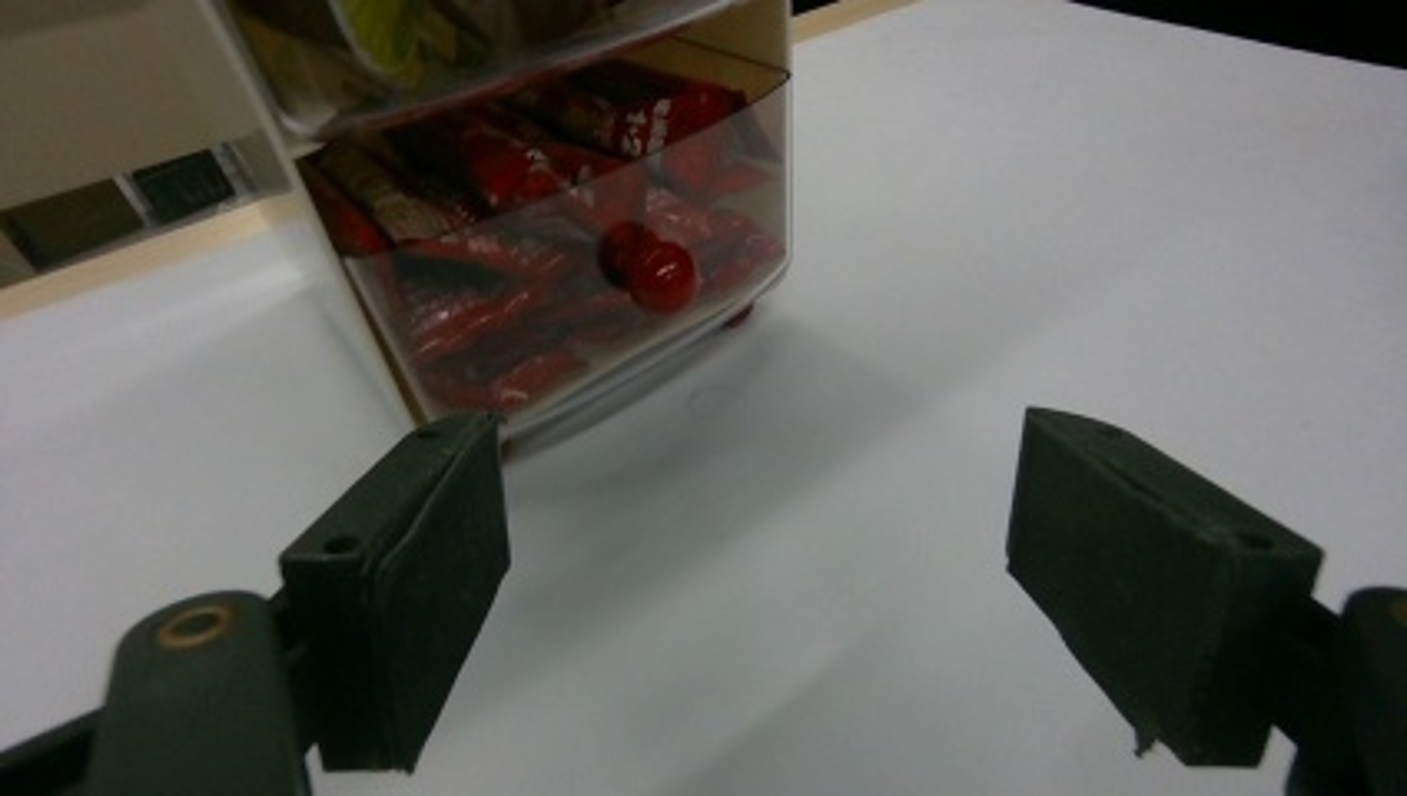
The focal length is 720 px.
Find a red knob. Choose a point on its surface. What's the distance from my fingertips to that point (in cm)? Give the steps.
Where the fingertips would meet: pixel (765, 446), depth ≈ 11.4 cm
Red knob: pixel (655, 273), depth ≈ 16.7 cm
Ahead = object depth − fingertip depth = 16.7 − 11.4 = 5.3 cm
Right of the fingertips ≈ -2.1 cm
Down from the fingertips ≈ -3.6 cm
Straight-line distance = √(ahead² + right² + down²) = √(5.3² + (-2.1)² + (-3.6)²) = 6.7 cm
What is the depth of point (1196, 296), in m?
0.24
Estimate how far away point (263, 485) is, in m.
0.21
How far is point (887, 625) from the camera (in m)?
0.16
